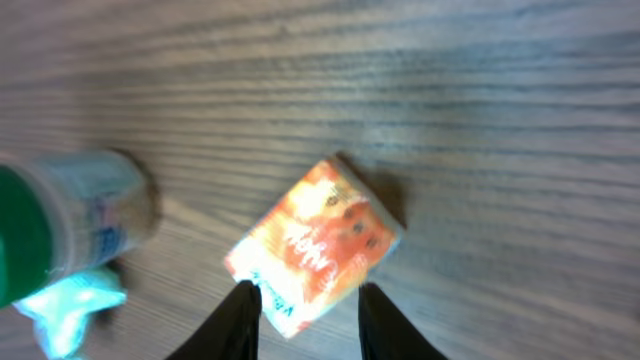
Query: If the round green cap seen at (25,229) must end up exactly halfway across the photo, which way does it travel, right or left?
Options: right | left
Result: right
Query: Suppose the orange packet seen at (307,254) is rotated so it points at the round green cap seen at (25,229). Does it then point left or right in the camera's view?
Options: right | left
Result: left
